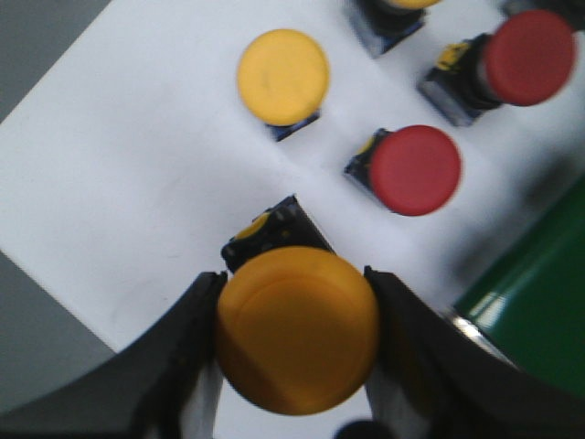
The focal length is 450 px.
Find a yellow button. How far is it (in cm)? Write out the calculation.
Position in the image: (283, 70)
Edges: (283, 29), (283, 124)
Apparent span = 124 − 29 = 95 px
True span ≈ 3.8 cm
Distance = focal length × true span ÷ apparent span = 450 × 3.8 ÷ 95 = 18.0 cm
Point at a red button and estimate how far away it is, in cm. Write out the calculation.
Position in the image: (415, 168)
Edges: (382, 202), (448, 136)
Apparent span = √((448 − 382)² + (202 − 136)²) = 93 px
True span ≈ 3.8 cm
Distance = focal length × true span ÷ apparent span = 450 × 3.8 ÷ 93 = 18.4 cm
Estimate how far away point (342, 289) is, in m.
0.099
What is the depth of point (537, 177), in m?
0.265
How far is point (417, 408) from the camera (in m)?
0.078
